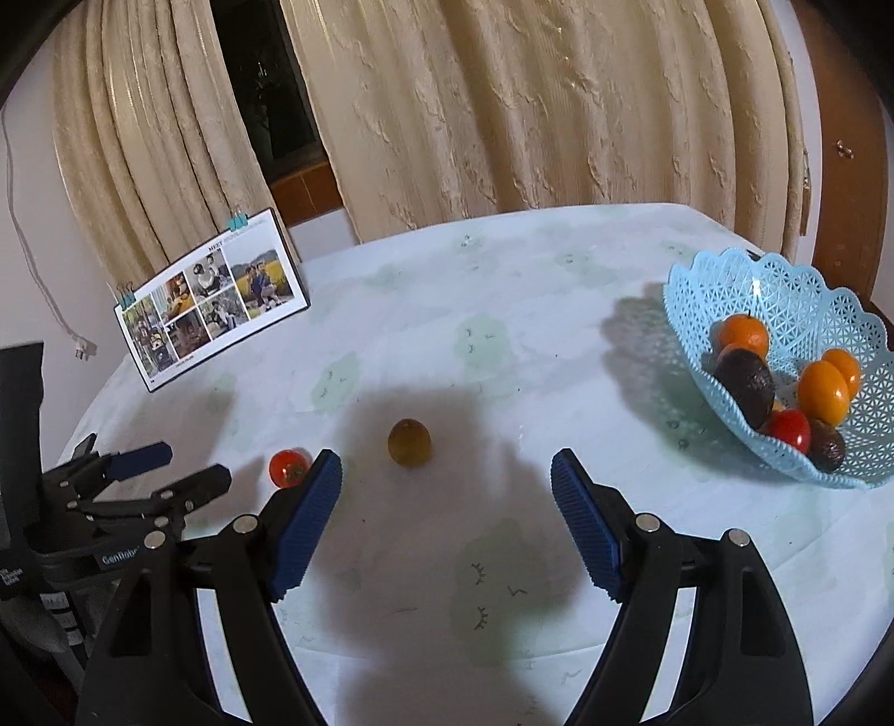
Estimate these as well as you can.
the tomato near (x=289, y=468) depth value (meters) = 0.192
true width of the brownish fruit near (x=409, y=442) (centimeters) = 2.5
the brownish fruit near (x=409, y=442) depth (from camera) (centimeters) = 18.5
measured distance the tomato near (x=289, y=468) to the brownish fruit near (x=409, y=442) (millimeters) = 80
